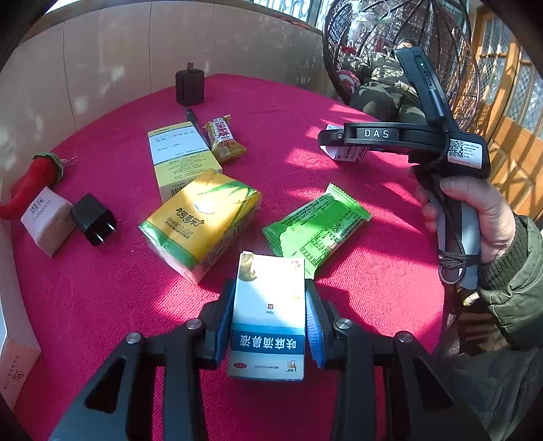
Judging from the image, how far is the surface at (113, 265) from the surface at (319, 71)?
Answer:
162.0 centimetres.
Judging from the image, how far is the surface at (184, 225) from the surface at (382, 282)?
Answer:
15.5 centimetres.
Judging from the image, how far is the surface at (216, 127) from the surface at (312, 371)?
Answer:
24.6 centimetres.
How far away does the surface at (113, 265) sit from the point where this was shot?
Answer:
12.3 centimetres.
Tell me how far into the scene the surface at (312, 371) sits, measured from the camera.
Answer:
10.4 centimetres.
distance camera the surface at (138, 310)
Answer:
11.0 centimetres.
